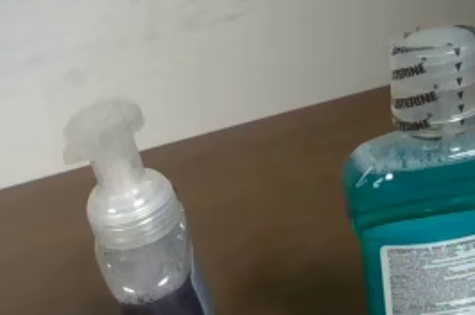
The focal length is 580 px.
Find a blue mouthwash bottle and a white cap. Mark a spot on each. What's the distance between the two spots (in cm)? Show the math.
Blue mouthwash bottle: pixel (447, 179), depth ≈ 21.6 cm
White cap: pixel (131, 206), depth ≈ 24.4 cm
Difference in the image plane ≈ 12.0 cm
Depth difference = 24.4 - 21.6 = 2.8 cm
Total distance = sqrt(difference in the image plane^2 + depth difference^2) = sqrt(12.0^2 + 2.8^2) = 12.3 cm
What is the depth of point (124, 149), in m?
0.244
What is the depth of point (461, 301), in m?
0.244
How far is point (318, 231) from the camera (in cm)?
41.9
